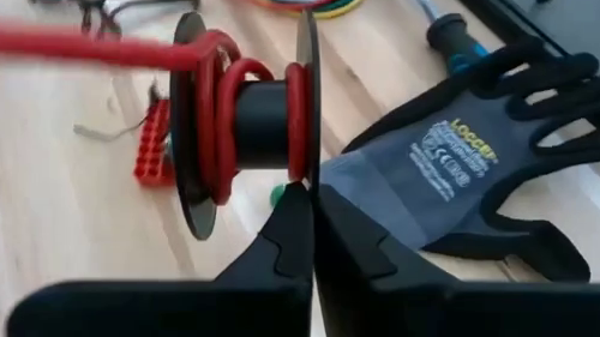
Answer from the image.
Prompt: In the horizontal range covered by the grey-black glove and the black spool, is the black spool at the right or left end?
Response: left

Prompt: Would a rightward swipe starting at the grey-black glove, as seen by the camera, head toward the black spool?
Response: no

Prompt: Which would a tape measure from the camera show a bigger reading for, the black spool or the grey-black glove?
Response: the grey-black glove

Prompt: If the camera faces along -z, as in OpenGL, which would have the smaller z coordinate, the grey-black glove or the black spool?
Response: the grey-black glove

